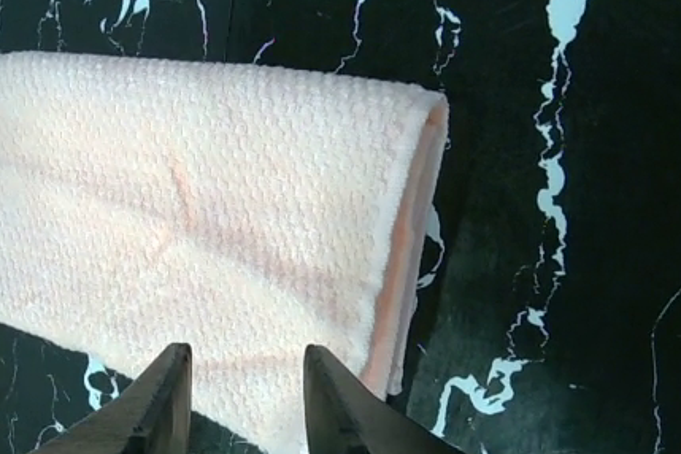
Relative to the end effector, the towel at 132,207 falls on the left.
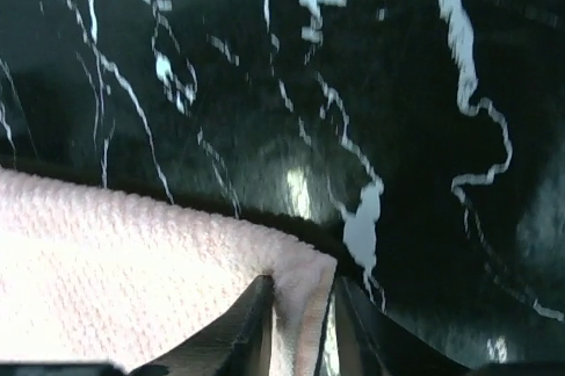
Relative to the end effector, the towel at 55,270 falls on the left.
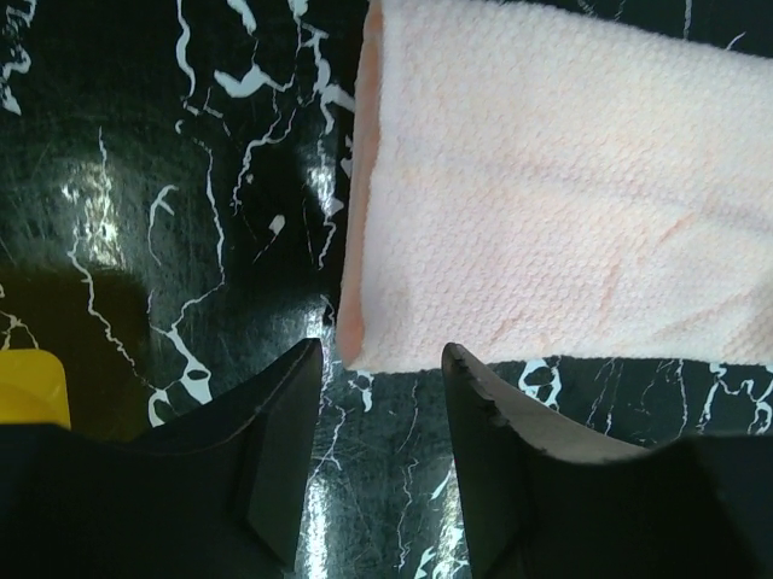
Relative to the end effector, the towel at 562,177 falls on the right.
